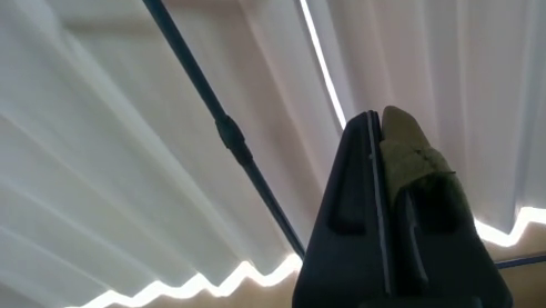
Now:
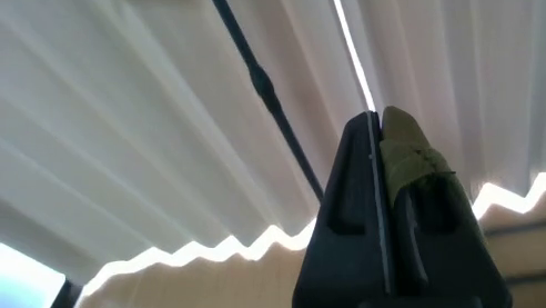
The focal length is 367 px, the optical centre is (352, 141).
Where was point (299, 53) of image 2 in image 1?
[273, 90]
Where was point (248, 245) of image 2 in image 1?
[217, 284]
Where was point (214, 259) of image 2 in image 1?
[180, 296]
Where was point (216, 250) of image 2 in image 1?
[182, 289]
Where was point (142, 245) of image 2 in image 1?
[98, 288]
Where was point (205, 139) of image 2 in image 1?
[169, 177]
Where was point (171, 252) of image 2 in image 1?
[131, 296]
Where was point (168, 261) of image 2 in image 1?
[126, 303]
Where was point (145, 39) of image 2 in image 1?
[98, 74]
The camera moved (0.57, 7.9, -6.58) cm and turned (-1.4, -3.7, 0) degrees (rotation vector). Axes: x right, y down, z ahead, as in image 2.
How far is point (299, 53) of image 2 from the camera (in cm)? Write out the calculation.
In image 1: (273, 90)
Lens distortion: small
With the camera's turn undone = (273, 90) rotated by (1.4, 3.7, 0) degrees = (297, 81)
Parallax in y = 81 - 53 = 28 px
Pixels from centre = 81 - 141 = -60 px
Depth = (focal length * move down - pixels from centre * move ahead) / parallax = (367 * 7.9 - (-60) * (-6.58)) / 28 = (2899.3 - 394.8) / 28 = 2504.5 / 28 = 89.4 cm
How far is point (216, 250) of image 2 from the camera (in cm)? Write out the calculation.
In image 1: (182, 289)
Lens distortion: small
With the camera's turn undone = (182, 289) rotated by (1.4, 3.7, 0) degrees = (211, 275)
Parallax in y = 275 - 250 = 25 px
Pixels from centre = 275 - 141 = 134 px
Depth = (focal length * move down - pixels from centre * move ahead) / parallax = (367 * 7.9 - 134 * (-6.58)) / 25 = (2899.3 - (-881.72)) / 25 = 3781.02 / 25 = 151.2 cm
